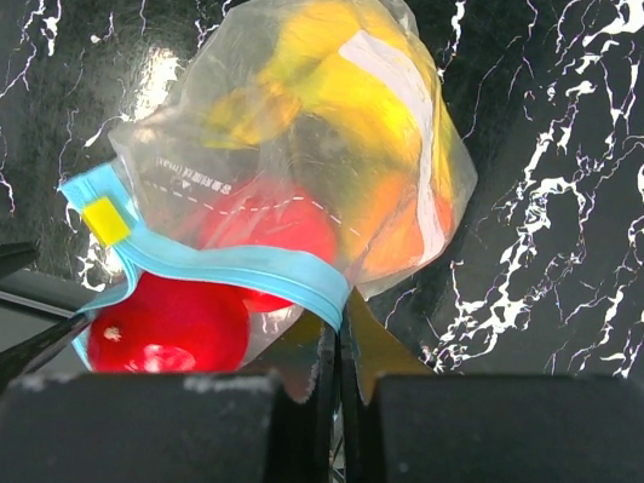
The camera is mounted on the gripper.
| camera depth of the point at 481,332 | 418 mm |
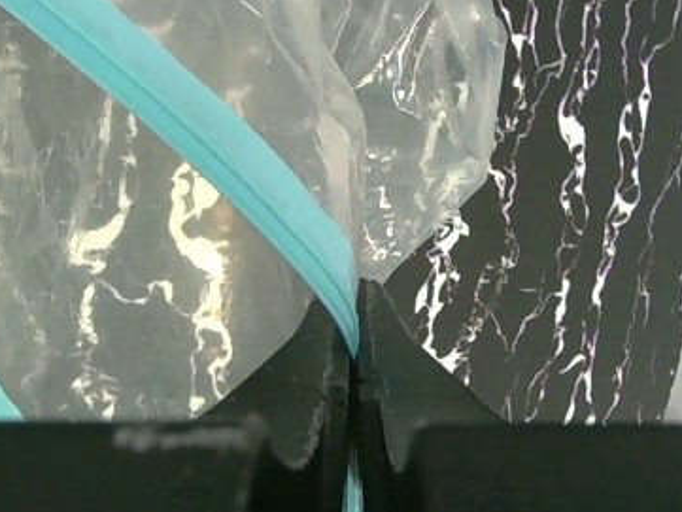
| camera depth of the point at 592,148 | 421 mm |
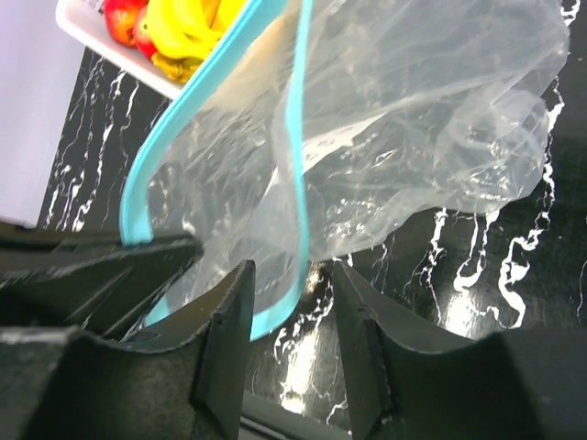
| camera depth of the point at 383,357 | 68 mm |
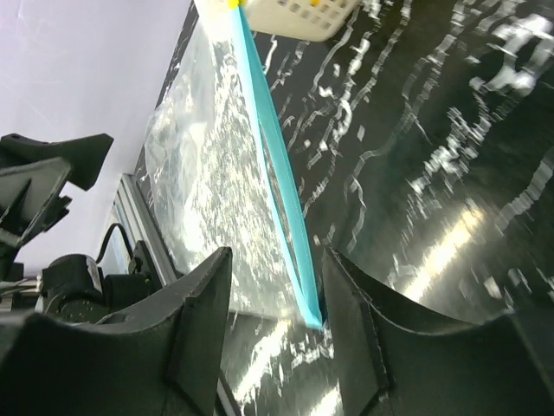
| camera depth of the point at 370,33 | 273 mm |
